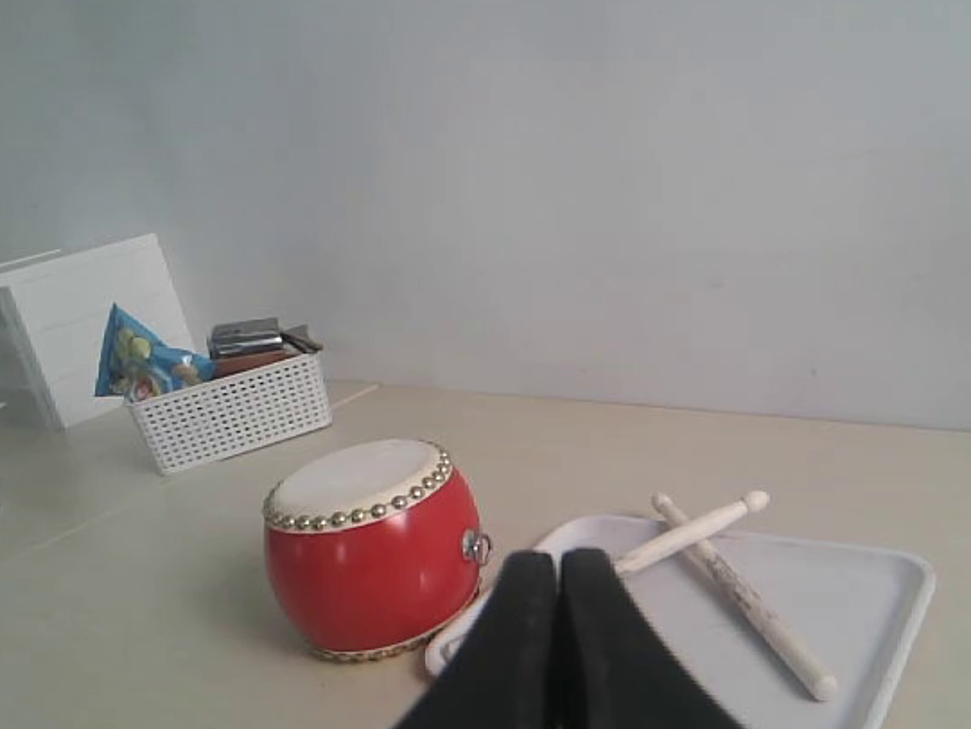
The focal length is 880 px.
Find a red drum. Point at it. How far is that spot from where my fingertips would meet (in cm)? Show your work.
Where the fingertips would meet: pixel (556, 619), depth ≈ 12.0 cm
Red drum: pixel (370, 546), depth ≈ 52.3 cm
Ahead = object depth - fingertip depth = 52.3 - 12.0 = 40.3 cm
Right of the fingertips ≈ -10.4 cm
Down from the fingertips ≈ 7.0 cm
Total distance = √(ahead² + right² + down²) = √(40.3² + (-10.4)² + 7.0²) = 42.2 cm
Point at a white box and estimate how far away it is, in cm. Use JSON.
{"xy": [63, 315], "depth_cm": 127.2}
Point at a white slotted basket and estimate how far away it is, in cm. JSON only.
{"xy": [225, 412], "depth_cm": 97.3}
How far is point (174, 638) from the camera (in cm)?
61.8
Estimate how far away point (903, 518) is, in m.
0.578
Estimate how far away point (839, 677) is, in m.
0.447
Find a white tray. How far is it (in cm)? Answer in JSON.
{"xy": [869, 631], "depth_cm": 47.6}
